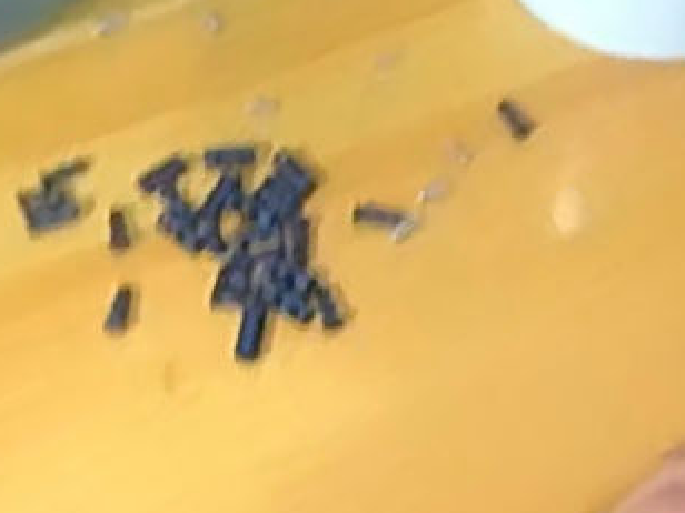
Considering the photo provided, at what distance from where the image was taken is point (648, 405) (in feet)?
1.393

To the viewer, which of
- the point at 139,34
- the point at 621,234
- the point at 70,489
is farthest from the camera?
the point at 139,34

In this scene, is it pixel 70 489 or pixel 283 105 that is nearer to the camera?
pixel 70 489

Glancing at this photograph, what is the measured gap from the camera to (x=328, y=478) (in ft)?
1.363

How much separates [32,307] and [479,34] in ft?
0.605

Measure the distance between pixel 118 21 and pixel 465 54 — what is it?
0.432ft

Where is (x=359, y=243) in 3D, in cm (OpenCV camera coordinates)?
(0.6, -0.4, 45.1)

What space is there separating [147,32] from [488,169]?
0.141 m

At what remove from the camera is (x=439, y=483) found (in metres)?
0.414

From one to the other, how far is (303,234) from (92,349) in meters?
0.078

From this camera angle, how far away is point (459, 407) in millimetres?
426

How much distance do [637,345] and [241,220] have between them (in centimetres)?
13.7

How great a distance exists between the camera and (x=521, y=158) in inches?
18.36

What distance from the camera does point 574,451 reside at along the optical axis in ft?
1.372

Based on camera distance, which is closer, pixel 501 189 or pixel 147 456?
pixel 147 456

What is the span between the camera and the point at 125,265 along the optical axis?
17.83 inches

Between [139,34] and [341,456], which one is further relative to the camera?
[139,34]

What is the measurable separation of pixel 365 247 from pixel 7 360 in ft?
0.394

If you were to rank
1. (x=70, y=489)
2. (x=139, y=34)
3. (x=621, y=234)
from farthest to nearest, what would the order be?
(x=139, y=34), (x=621, y=234), (x=70, y=489)

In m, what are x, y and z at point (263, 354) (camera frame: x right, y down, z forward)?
(-0.025, 0.031, 0.433)

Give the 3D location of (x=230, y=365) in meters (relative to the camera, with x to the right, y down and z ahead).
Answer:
(-0.035, 0.034, 0.432)

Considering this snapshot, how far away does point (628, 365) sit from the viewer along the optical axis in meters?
0.433

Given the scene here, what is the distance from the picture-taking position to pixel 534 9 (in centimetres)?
49.1
